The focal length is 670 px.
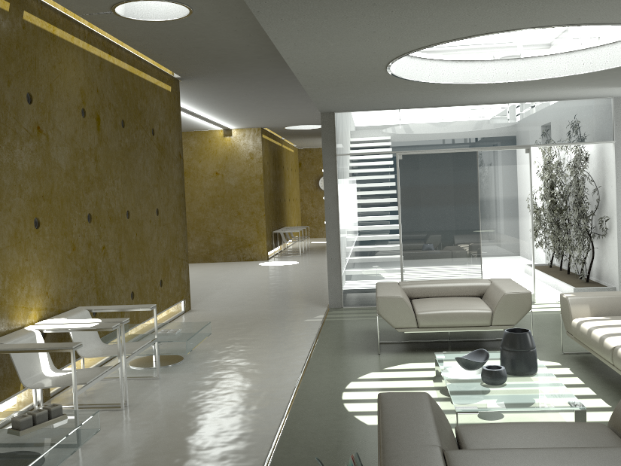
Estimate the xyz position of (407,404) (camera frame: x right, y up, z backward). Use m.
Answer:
(0.45, -0.80, -3.14)

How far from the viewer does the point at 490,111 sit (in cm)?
892

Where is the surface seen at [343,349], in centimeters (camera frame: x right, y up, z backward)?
(34, -118, -678)

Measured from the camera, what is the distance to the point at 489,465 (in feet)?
7.88

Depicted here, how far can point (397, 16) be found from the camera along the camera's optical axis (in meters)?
4.25

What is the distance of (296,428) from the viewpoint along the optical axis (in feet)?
14.9

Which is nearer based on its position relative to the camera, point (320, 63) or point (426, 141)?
point (320, 63)

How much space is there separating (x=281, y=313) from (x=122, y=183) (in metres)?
2.92

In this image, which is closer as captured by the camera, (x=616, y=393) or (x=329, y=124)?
(x=616, y=393)

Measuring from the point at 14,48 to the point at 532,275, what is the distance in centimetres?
681

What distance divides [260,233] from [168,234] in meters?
7.79

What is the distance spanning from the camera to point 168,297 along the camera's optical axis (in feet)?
28.6

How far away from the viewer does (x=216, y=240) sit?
16679mm

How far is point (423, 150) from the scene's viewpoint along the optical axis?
354 inches

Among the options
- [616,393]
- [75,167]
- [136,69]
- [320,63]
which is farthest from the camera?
[136,69]

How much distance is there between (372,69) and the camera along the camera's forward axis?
608 cm

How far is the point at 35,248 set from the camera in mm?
5370

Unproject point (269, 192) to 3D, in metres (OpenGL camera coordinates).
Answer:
(-1.06, 1.06, -17.42)

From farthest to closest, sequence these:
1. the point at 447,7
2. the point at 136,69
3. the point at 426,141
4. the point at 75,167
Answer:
the point at 426,141 → the point at 136,69 → the point at 75,167 → the point at 447,7

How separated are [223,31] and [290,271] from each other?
25.4ft

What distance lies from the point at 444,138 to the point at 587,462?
275 inches

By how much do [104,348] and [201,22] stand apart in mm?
3189

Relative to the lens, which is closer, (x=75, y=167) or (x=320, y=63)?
(x=320, y=63)
